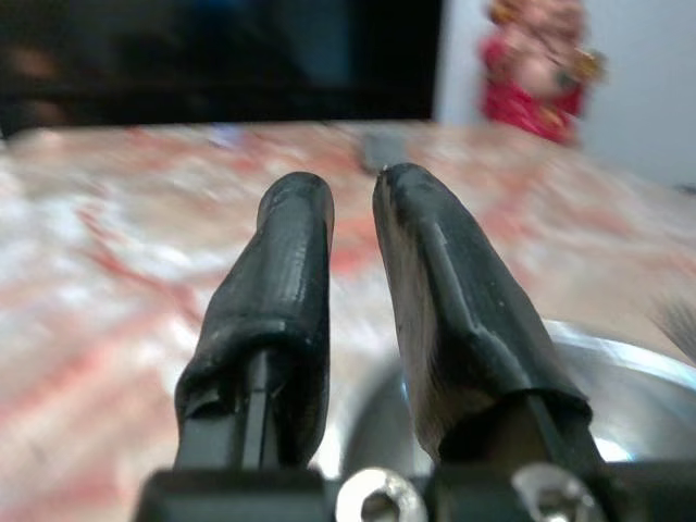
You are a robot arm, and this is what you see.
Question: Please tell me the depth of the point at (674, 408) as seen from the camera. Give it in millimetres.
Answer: 177 millimetres.

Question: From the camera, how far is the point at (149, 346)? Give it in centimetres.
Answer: 26.3 centimetres.

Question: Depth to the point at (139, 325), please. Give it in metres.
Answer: 0.281 metres.

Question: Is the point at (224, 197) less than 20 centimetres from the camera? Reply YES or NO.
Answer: NO.

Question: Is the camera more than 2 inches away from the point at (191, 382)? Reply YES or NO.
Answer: YES.

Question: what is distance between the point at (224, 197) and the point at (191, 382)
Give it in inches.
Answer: 17.7 inches.

